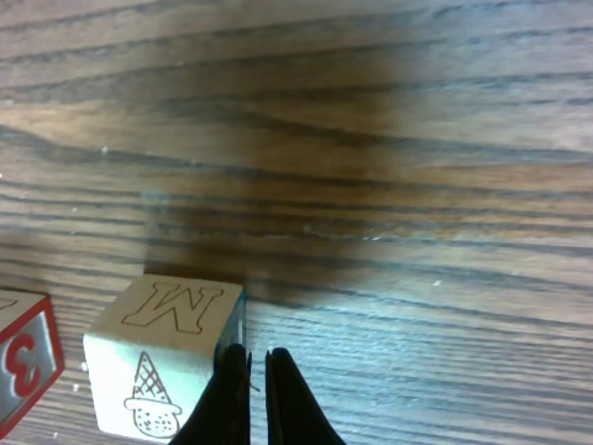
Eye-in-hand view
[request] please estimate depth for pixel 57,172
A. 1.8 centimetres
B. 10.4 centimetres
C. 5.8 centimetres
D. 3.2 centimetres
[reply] B. 10.4 centimetres
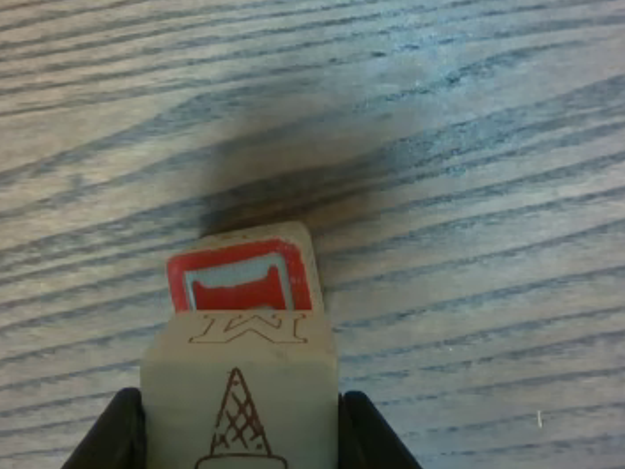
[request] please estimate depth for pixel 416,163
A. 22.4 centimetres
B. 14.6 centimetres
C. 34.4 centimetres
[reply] B. 14.6 centimetres
